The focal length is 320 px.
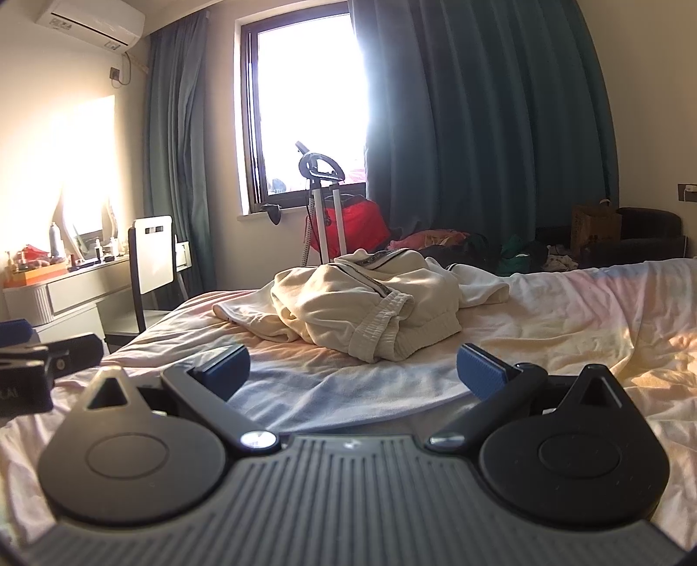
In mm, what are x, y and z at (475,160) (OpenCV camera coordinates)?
(665, -618, 1623)

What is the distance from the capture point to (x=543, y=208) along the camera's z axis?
1608 mm

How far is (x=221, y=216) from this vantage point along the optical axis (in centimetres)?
199.6

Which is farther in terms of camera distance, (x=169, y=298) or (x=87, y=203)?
(x=169, y=298)

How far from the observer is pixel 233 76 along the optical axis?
5.892ft

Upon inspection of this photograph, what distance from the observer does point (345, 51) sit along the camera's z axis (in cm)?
176.2

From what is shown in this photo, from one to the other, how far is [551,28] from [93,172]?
2.98 m

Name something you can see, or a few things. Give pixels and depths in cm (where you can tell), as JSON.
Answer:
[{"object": "crumpled cream garment", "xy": [362, 305], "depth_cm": 56.1}, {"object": "cluttered armchair", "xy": [632, 240]}, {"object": "bed", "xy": [566, 314], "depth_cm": 52.1}]

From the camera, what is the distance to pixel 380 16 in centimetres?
151.1

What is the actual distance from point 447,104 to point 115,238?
6.814 ft

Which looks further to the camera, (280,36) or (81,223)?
(280,36)

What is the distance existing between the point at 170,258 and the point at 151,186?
2.491 feet

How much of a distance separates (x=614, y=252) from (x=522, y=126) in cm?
93.2

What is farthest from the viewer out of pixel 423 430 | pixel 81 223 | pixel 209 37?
pixel 209 37

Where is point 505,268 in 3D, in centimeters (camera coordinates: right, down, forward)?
(61.4, -1.7, 121.7)

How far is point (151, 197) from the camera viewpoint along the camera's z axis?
190.4 cm

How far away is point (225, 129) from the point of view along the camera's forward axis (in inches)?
74.15

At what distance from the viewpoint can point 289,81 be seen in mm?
1885
